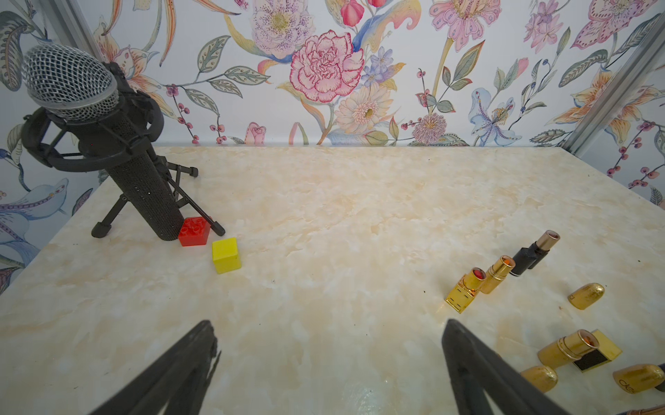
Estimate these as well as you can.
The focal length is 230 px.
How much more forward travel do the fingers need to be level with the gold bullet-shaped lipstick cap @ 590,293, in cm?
15.5 cm.
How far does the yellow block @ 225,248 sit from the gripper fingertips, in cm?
24.5 cm.
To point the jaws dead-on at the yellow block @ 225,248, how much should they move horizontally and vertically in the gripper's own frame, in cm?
Left 13.4 cm and down 9.8 cm.
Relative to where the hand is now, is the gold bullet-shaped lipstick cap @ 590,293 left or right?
Right.
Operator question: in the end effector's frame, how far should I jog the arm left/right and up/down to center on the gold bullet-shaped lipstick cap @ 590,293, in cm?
Right 33.6 cm and down 14.6 cm.
